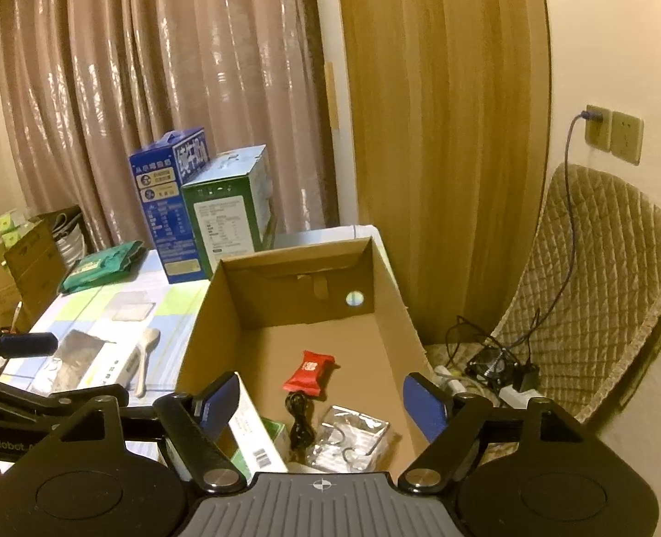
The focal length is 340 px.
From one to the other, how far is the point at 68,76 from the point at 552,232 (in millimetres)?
2064

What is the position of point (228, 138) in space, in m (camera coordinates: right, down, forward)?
(-0.458, -0.600, 1.446)

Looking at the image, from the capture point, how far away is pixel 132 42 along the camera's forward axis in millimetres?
1119

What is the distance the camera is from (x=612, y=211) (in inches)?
18.70

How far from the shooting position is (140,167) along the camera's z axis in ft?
1.755

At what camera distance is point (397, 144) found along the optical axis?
2.324ft

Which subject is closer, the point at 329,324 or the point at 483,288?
the point at 329,324

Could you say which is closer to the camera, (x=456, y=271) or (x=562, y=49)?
(x=562, y=49)

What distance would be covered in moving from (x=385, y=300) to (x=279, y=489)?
378mm

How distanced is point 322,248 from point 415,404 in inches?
13.99

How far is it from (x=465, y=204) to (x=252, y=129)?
102.8 cm

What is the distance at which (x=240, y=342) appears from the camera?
489 millimetres

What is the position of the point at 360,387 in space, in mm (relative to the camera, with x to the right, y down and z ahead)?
(37, 146, 405)

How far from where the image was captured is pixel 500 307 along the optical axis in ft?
3.142

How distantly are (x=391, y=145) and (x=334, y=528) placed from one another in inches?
29.43

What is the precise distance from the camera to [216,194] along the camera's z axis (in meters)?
0.565

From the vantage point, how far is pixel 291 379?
15.84 inches

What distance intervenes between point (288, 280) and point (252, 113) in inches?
46.39

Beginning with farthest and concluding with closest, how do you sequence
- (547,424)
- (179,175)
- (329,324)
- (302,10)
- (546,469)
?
(302,10), (179,175), (329,324), (547,424), (546,469)

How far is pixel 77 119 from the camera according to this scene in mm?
1267

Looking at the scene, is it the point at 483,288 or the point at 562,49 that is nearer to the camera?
the point at 562,49

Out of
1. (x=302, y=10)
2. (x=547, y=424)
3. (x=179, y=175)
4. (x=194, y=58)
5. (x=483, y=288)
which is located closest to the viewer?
(x=547, y=424)

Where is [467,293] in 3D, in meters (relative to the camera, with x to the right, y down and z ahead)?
(0.387, 0.065, 0.920)
